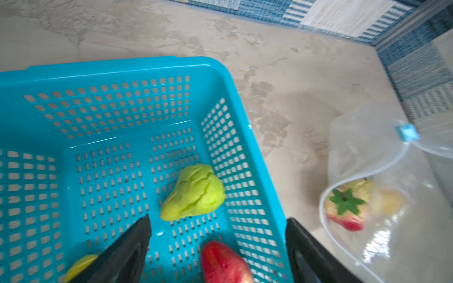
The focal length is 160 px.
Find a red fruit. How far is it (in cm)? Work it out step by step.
Location: (225, 262)
Endpoints: (200, 261), (245, 261)
Span in pixels = 245 − 200 = 45 px
Physical span ≈ 5.8 cm
Depth = focal length × physical span / span in pixels = 160 × 5.8 / 45 = 20.6 cm
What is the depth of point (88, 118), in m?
0.195
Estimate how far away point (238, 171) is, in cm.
20.8
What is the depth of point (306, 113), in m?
0.372
